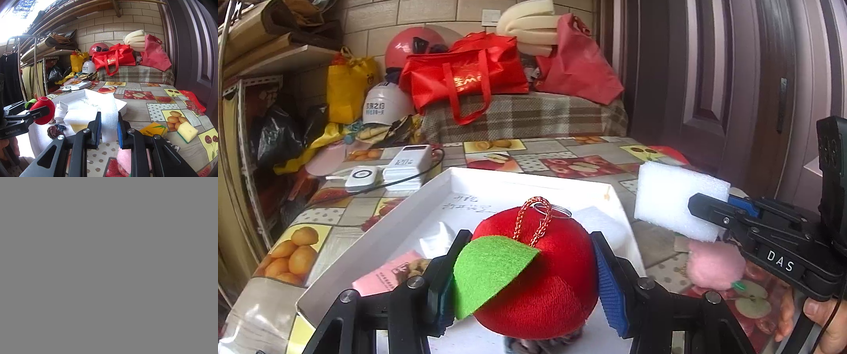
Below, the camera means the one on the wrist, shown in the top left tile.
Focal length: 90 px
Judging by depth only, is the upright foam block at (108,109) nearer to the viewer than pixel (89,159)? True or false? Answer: True
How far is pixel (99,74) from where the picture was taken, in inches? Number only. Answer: 33.4
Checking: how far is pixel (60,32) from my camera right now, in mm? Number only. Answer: 1126
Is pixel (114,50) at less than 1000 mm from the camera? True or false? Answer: True
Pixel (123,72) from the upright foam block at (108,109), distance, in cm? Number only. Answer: 70.0
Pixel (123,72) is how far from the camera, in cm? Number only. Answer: 76.9
